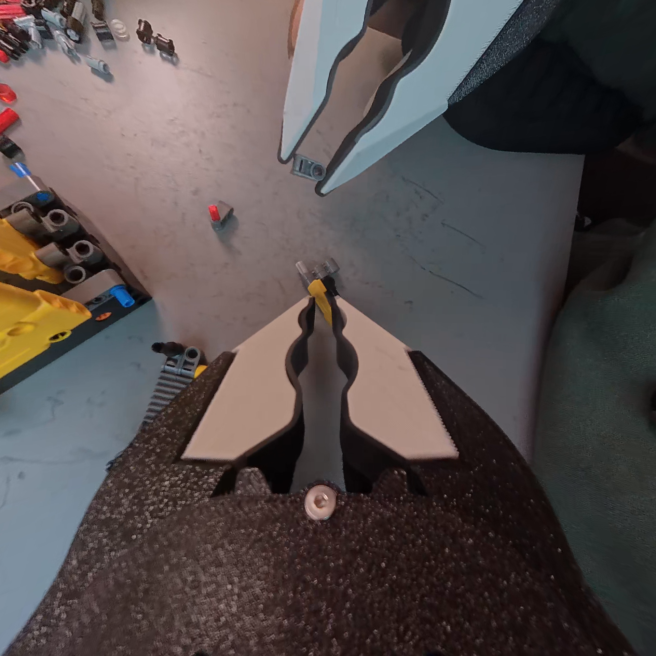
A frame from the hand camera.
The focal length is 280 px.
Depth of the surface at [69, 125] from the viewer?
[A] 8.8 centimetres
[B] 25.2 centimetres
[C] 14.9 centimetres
[C]
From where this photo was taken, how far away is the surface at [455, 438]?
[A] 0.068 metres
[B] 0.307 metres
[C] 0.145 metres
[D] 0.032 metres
[A]
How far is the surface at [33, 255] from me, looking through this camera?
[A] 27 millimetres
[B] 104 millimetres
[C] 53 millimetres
[B]
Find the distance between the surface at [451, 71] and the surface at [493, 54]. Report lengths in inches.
0.7 inches.
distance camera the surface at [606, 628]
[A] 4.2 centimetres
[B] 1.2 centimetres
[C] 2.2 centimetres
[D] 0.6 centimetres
[A]
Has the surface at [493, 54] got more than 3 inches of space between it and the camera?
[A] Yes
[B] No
[A]
